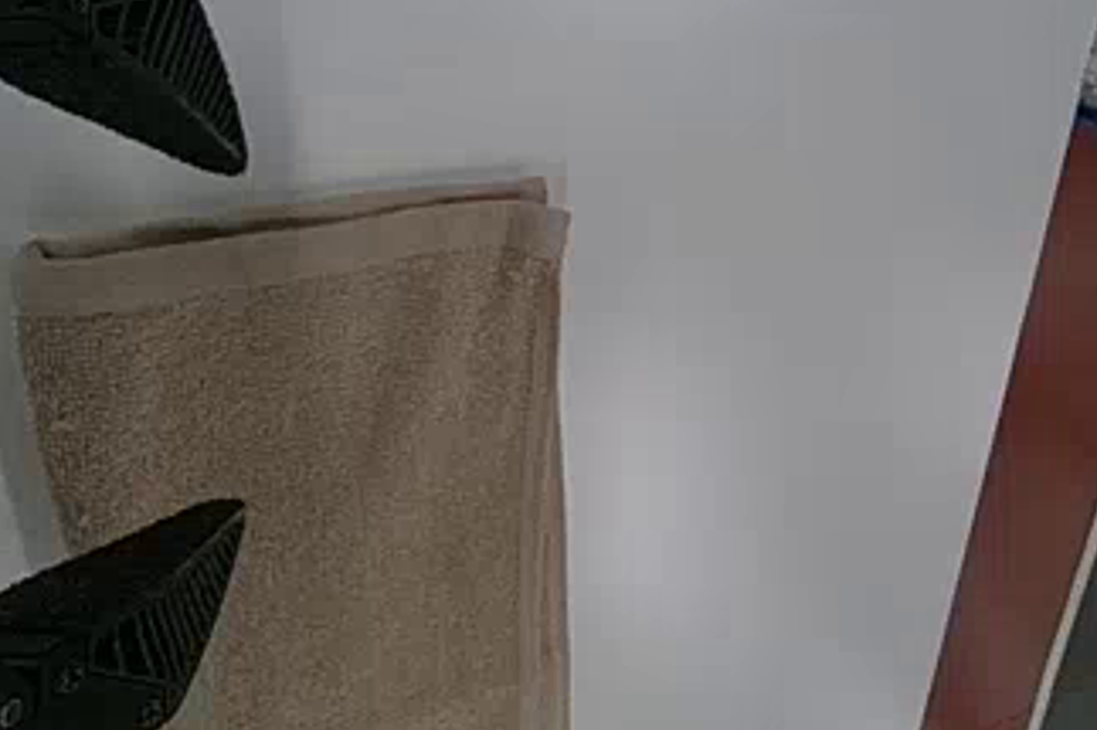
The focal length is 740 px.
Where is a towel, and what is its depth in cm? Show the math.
Location: (351, 426)
Edges: (42, 463), (558, 463)
Size in pixels = 558 - 42 = 516 px
Actual size ≈ 17.2 cm
Depth = focal length × actual size / size in pixels = 740 × 17.2 / 516 = 24.7 cm
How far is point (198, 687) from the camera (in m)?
0.249
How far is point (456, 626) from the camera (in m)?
0.296
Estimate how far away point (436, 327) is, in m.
0.248
